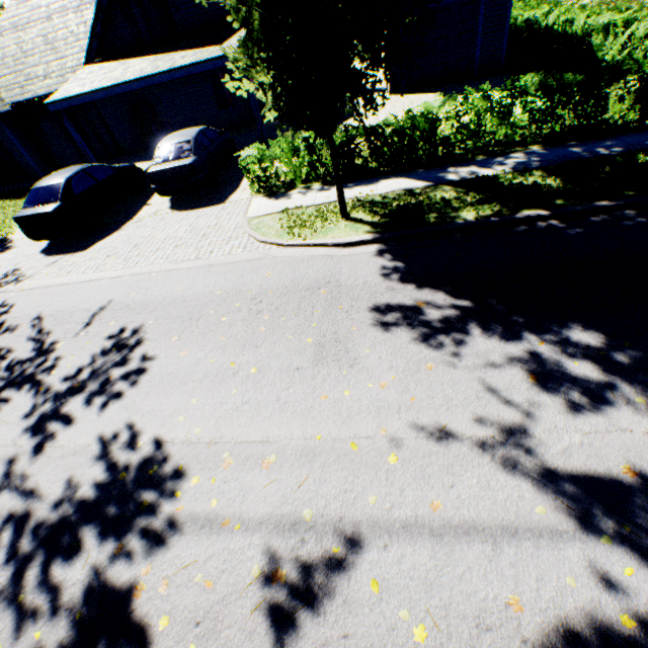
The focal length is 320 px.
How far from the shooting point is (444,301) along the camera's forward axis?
17.3 feet

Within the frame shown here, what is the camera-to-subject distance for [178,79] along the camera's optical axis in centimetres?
1636

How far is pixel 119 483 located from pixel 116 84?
51.2ft

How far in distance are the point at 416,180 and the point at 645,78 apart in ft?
17.7

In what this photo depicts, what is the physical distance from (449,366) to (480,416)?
789 millimetres

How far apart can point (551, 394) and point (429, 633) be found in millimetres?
2736

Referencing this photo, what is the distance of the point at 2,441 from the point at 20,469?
84 centimetres

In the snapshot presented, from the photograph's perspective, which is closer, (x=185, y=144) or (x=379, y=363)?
(x=379, y=363)

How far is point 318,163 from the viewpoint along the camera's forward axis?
945 centimetres

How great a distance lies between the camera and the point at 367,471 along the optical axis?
11.8 feet

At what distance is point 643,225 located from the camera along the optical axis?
561 cm

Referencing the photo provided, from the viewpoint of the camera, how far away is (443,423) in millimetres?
3811

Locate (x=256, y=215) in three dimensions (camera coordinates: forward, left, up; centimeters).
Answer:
(891, 185, 299)

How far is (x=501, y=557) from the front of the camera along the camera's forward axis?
2.85 m

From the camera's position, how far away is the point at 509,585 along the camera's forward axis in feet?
8.90

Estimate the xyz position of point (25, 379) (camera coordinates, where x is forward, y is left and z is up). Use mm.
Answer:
(5973, 5497, -1017)

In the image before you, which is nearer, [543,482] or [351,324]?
[543,482]

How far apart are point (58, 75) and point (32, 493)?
878 inches

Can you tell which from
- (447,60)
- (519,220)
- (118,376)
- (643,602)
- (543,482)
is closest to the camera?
(643,602)

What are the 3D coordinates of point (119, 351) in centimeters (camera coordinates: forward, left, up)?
(598, 377, -51)

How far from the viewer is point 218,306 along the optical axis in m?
6.38

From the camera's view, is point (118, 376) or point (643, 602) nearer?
point (643, 602)

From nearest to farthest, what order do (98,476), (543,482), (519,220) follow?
1. (543,482)
2. (98,476)
3. (519,220)
